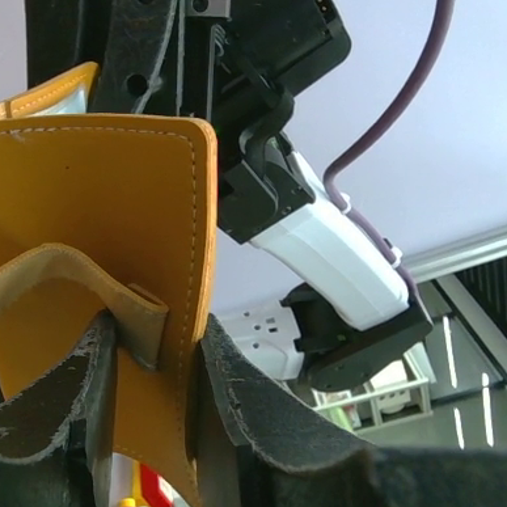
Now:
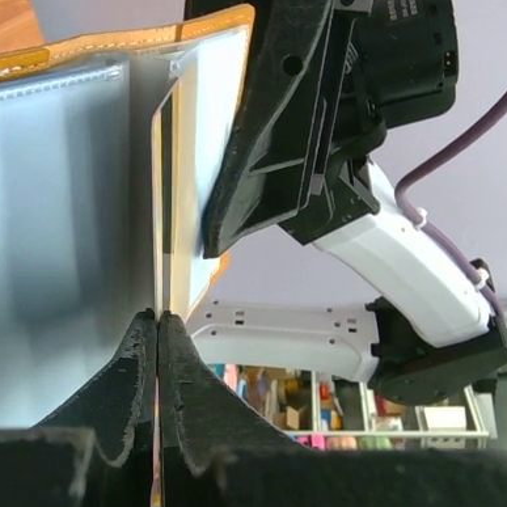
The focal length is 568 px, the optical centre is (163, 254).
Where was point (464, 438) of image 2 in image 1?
[407, 389]
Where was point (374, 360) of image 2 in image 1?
[299, 356]
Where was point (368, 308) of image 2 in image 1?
[283, 304]
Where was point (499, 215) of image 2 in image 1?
[389, 178]
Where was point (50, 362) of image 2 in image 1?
out of view
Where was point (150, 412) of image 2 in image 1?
on the gripper
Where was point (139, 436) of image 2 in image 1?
on the gripper
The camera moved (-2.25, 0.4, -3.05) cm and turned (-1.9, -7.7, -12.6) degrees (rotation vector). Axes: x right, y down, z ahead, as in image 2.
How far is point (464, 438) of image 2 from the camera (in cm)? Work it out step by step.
Match in image 1: (407, 389)
Lens distortion: small
With the camera's turn undone = (407, 389) rotated by (1.9, 7.7, 12.6) degrees = (464, 439)
Disparity in y = 439 - 438 = 1 px, too small to triangulate
Depth by eye ≈ 396.3 cm
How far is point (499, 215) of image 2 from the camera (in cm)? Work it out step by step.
Match in image 1: (389, 178)
Lens distortion: small
With the camera's turn undone = (389, 178) rotated by (1.9, 7.7, 12.6) degrees = (498, 217)
Disparity in y = 217 - 215 = 2 px, too small to triangulate
Depth by eye ≈ 75.0 cm
